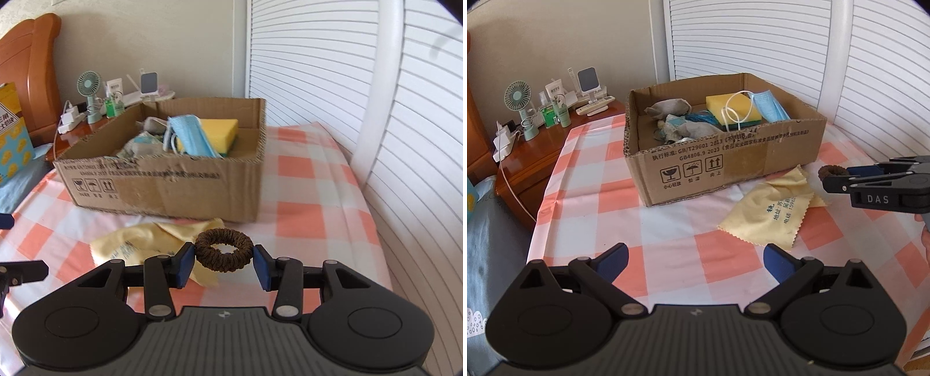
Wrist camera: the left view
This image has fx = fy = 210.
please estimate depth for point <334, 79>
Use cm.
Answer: 36.6
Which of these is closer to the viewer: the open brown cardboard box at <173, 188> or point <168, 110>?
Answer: open brown cardboard box at <173, 188>
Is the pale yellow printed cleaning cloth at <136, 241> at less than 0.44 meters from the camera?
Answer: yes
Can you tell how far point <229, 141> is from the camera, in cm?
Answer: 29.3
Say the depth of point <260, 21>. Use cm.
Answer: 60.9
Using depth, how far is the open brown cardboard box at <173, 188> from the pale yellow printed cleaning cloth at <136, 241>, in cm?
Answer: 6.2
